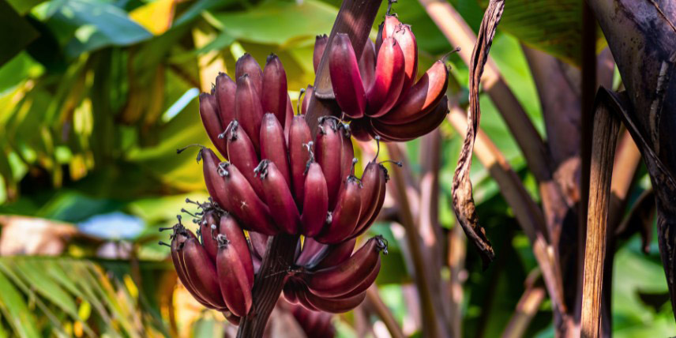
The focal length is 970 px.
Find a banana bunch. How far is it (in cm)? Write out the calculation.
Position in the image: (276, 199)
Endpoints: (245, 54), (302, 306)
Apparent span = √((302 − 245)² + (306 − 54)²) = 258 px
Physical span ≈ 36.2 cm
Distance = focal length × physical span / apparent span = 970 × 36.2 / 258 = 136.1 cm
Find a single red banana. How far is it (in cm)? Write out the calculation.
Position in the image: (329, 156)
Endpoints: (326, 118), (332, 208)
Apparent span = √((332 − 326)² + (208 − 118)²) = 90 px
Physical span ≈ 12.5 cm
Distance = focal length × physical span / apparent span = 970 × 12.5 / 90 = 134.7 cm
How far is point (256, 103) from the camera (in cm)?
139.3
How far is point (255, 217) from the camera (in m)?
1.34
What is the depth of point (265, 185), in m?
1.32
